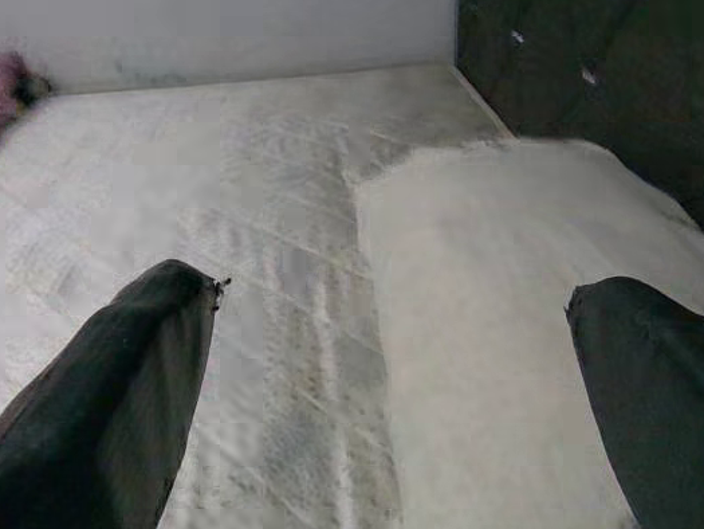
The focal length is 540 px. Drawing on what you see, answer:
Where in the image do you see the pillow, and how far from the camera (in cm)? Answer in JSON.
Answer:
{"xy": [523, 355], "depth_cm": 36.9}

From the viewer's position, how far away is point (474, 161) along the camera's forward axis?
2.037 feet

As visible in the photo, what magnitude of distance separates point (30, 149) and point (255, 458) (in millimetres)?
893

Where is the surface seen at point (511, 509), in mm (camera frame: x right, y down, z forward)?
(90, 137, 306)

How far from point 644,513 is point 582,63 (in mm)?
767

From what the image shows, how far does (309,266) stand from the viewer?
72.8 centimetres

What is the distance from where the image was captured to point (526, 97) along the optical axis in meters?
0.923

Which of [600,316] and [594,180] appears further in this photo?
[594,180]

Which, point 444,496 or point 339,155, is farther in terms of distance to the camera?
point 339,155

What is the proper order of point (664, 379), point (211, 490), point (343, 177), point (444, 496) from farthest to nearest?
point (343, 177), point (211, 490), point (444, 496), point (664, 379)

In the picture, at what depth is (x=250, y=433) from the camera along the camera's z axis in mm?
518

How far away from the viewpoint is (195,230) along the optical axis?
0.811 metres

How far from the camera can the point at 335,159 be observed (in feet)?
3.201

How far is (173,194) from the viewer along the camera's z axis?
90.4cm

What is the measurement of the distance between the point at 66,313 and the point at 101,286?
5.6 cm

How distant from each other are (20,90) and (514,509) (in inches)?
54.69

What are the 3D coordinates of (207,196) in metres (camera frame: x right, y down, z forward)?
(-0.235, -0.110, 0.891)

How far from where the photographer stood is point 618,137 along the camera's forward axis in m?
0.665
